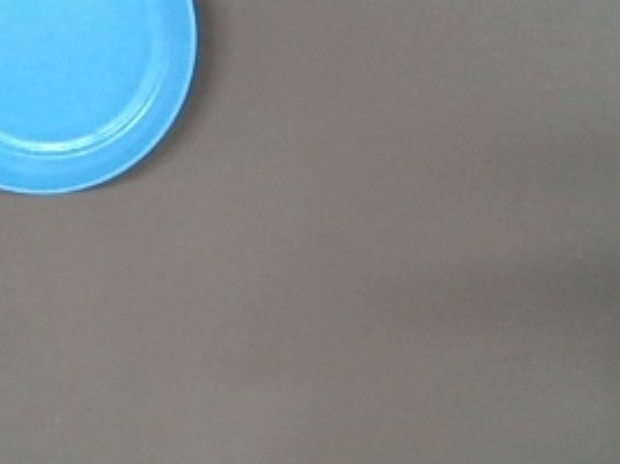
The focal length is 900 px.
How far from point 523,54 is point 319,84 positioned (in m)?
0.129

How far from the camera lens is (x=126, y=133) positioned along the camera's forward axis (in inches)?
22.13

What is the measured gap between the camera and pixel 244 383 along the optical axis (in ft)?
2.082

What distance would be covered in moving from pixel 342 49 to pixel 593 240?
0.212 meters

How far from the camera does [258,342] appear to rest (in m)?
0.626

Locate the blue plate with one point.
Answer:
(35,24)

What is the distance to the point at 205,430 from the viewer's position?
644 millimetres

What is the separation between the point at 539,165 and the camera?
59.8 centimetres

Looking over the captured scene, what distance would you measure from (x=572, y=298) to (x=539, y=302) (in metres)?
0.022

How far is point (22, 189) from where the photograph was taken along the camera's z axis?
1.840ft

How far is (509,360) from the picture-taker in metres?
0.641

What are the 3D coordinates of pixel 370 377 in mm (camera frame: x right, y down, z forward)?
(41, 101, 638)

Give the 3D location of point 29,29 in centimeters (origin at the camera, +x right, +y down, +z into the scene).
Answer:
(-17.6, -12.7, 54.3)

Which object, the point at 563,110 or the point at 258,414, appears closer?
the point at 563,110

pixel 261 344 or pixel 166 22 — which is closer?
pixel 166 22

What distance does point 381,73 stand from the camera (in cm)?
57.3

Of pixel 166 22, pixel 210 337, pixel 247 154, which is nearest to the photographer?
pixel 166 22

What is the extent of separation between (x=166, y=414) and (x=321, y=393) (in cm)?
11.1
